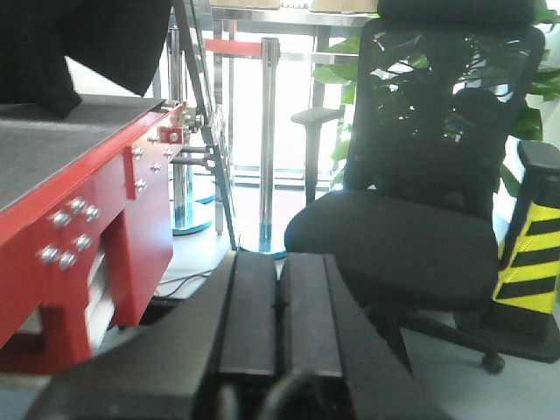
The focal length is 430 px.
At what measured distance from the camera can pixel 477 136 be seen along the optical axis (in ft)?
4.012

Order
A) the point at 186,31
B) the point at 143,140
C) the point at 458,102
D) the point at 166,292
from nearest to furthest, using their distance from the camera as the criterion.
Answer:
the point at 143,140
the point at 186,31
the point at 458,102
the point at 166,292

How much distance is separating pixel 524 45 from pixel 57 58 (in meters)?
1.107

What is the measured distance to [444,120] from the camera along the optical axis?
1.250m

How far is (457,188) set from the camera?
4.154 ft

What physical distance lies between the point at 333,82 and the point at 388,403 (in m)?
1.854

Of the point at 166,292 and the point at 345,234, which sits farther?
the point at 166,292

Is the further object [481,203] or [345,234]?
[481,203]

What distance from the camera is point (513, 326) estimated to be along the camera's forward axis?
4.473ft

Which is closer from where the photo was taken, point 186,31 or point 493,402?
point 186,31

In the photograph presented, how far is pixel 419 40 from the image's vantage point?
48.12 inches

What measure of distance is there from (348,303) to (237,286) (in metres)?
0.026

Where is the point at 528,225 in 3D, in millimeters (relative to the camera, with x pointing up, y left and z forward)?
(-107, -750, 1260)

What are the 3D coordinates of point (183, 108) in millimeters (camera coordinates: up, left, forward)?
(171, 188, 923)

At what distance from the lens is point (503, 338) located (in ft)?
4.415

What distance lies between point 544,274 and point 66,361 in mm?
1303

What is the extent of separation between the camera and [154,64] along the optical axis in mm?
831

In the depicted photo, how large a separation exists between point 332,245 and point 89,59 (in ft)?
2.083

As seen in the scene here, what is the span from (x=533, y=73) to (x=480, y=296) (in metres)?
0.631

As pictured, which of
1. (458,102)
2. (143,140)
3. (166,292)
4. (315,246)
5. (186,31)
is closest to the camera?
(143,140)

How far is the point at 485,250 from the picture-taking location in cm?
100.6

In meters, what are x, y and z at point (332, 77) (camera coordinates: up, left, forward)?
(0.474, -0.264, 1.836)

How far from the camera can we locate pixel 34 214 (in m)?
0.418
